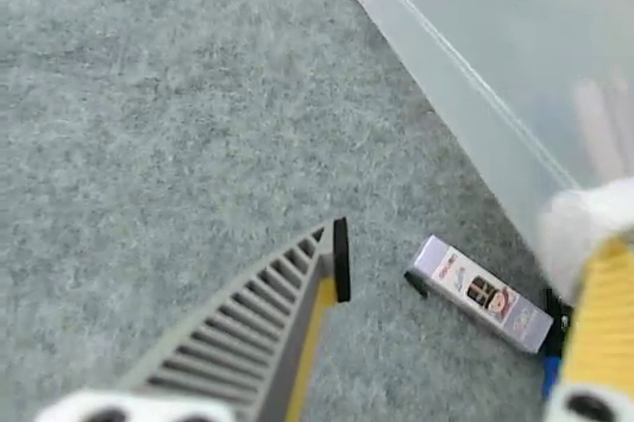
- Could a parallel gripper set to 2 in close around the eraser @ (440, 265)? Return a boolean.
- True
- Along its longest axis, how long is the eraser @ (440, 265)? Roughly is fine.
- It measures roughly 2 in.
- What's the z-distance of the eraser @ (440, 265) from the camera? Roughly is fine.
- Around 8 in.
